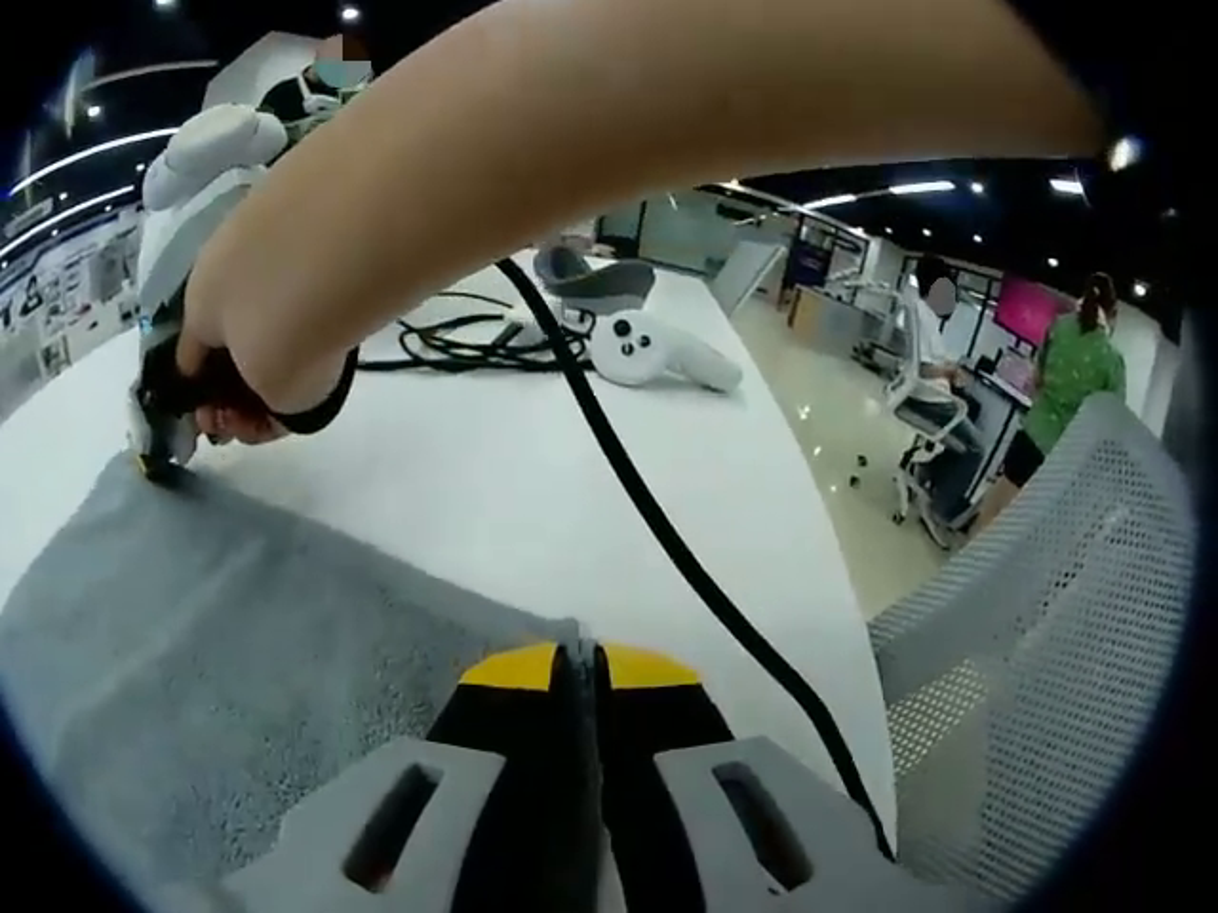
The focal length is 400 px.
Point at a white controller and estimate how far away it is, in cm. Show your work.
Pixel: (636, 347)
Opposite edges: (588, 345), (718, 353)
Span in pixels = √((718 - 588)² + (353 - 345)²) = 130 px
Physical span ≈ 11.2 cm
Distance = focal length · physical span / span in pixels = 400 · 11.2 / 130 = 34.5 cm
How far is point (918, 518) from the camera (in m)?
1.797
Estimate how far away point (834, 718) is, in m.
0.110
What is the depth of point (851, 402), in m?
3.232
